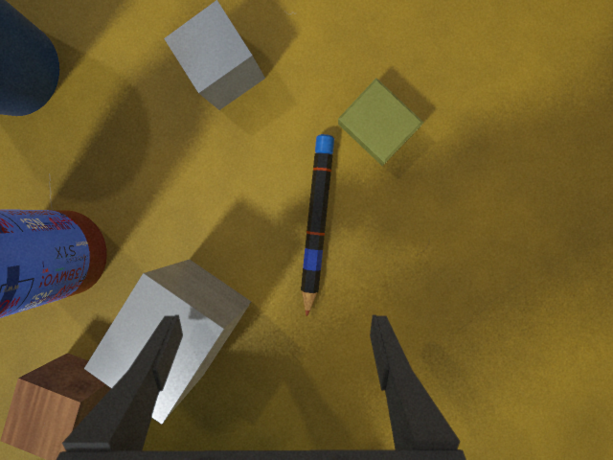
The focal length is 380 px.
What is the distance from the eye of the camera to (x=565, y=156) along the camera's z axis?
7.55 inches

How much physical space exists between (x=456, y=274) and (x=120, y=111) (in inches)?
7.94

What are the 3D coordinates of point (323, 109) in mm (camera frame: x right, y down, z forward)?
(9, -63, 202)

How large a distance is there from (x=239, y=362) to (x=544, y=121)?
0.202 metres

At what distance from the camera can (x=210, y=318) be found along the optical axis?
0.162 metres

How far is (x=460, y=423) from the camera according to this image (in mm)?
203

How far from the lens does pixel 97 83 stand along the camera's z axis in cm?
21.3

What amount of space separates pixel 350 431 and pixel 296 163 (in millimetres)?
148

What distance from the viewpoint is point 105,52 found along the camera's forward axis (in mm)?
211

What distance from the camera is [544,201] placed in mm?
194

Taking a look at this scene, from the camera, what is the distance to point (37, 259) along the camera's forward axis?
0.549 ft

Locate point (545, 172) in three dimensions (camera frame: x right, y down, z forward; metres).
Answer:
(0.120, -0.029, 0.193)

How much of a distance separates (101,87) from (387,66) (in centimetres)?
15.6

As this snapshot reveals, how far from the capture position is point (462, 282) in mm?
199

